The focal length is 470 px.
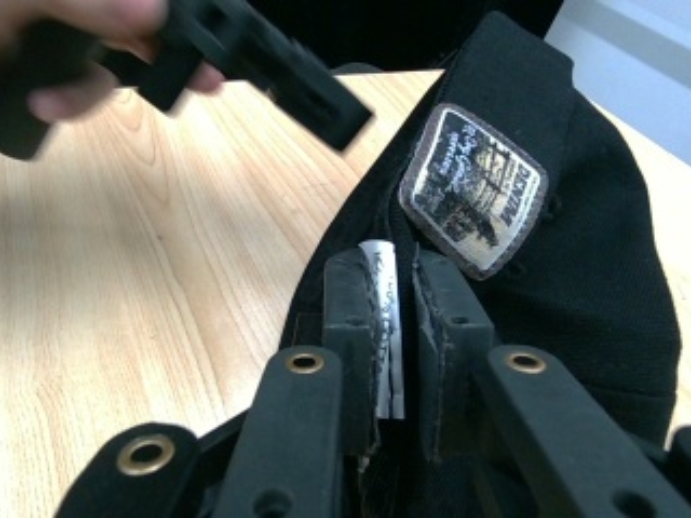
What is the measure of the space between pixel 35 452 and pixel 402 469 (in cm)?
15.3

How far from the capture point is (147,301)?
22.6cm

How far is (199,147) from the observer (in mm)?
319

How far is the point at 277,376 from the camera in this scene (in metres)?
0.067

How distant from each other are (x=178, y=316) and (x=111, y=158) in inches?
5.30

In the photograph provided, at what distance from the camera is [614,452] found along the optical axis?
0.052m

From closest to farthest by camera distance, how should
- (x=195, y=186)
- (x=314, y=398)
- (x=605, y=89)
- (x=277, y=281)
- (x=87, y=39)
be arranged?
(x=314, y=398) → (x=87, y=39) → (x=277, y=281) → (x=195, y=186) → (x=605, y=89)

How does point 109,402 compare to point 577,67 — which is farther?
point 577,67

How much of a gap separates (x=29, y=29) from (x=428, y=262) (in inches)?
6.83

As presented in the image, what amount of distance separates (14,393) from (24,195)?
0.126 metres

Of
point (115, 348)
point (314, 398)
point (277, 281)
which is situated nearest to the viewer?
point (314, 398)

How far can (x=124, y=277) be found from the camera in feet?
0.766

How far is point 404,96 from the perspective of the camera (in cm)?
43.5

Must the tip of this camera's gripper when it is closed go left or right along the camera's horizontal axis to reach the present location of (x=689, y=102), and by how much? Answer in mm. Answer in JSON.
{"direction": "right", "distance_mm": 864}

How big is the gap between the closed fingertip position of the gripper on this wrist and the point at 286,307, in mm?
133

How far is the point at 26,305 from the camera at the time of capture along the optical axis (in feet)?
0.697

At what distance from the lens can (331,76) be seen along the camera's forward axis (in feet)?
0.580

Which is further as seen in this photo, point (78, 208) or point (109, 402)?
point (78, 208)

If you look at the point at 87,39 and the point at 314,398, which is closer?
the point at 314,398

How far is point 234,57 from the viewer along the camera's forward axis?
0.503ft

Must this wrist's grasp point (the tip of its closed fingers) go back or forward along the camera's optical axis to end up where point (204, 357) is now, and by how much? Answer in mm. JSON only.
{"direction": "forward", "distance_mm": 98}

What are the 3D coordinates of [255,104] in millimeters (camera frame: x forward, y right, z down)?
(372, -71, -123)

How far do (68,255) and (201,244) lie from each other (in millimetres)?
66

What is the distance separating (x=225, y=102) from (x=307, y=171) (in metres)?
0.103

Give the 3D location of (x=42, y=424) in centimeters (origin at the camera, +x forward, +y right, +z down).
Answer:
(17.8, -11.6, 6.3)

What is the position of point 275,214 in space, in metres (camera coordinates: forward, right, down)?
(0.285, -0.043, -0.027)

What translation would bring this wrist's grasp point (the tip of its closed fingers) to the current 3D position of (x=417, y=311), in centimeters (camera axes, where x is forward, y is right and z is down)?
(-2.0, 0.6, 0.4)
